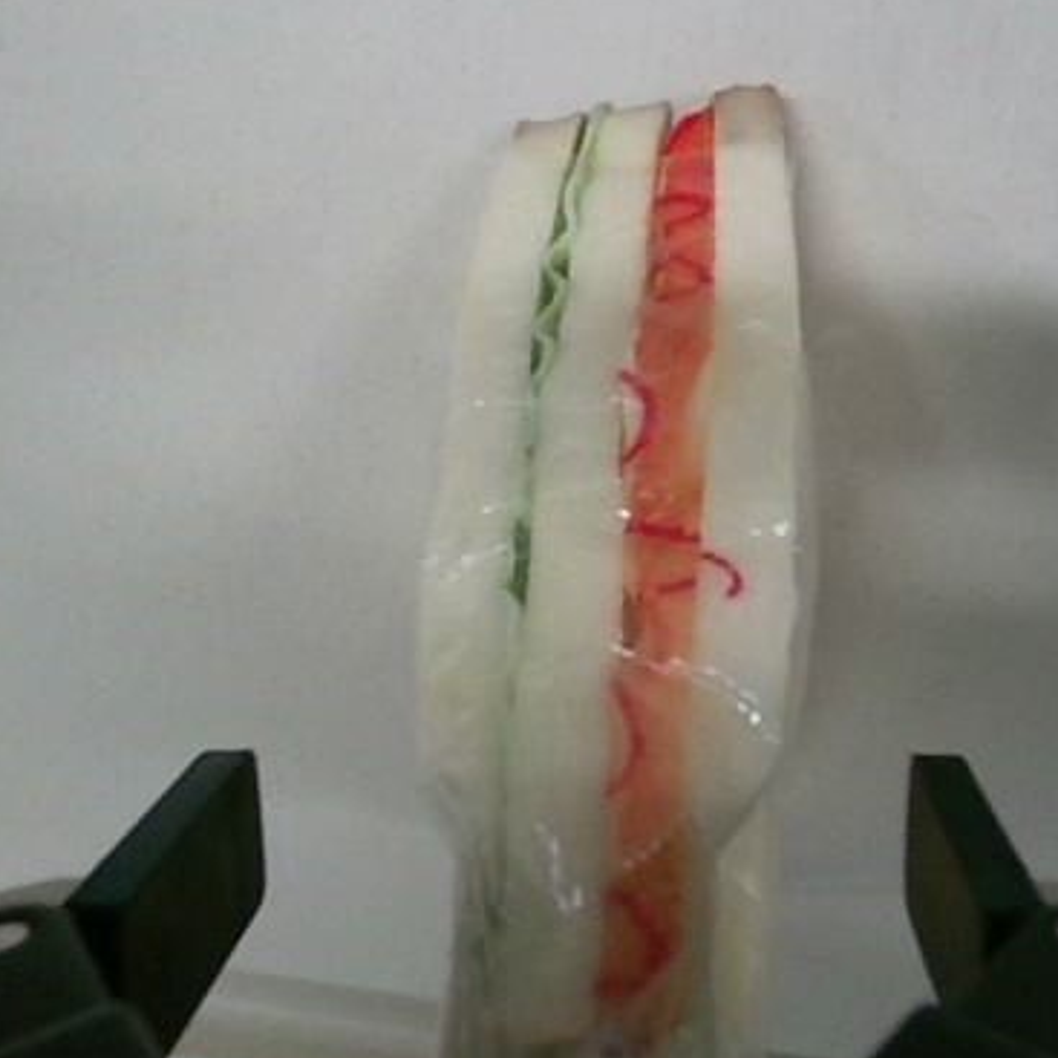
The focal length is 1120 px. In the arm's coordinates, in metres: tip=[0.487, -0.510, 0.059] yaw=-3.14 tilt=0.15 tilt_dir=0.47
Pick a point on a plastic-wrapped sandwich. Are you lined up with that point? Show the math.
Plastic-wrapped sandwich: at (606, 598)
Going straight down, the gripper lands at: (593, 770)
Gap right in the image ≈ 0.005 m
Gap up in the image ≈ 0.032 m
Image right, in the arm's axes = (cos(yaw), sin(yaw)) = (cos(-3.14), sin(-3.14)) = (-1.000, -0.002)
Image up, in the arm's axes = (-sin(yaw), cos(yaw)) = (0.002, -1.000)
Move = gap right × image right + gap up × image up = 0.005 × (-1.000, -0.002) + 0.032 × (0.002, -1.000) = (-0.005, -0.032) m
Target = tip + move = (0.487, -0.510) + (-0.005, -0.032) = (0.482, -0.542) m
Distance to move = √((-0.005)² + (-0.032)²) = 0.032 m
Lined up (within 0.02 m)? 0.032 ≥ 0.02, so no
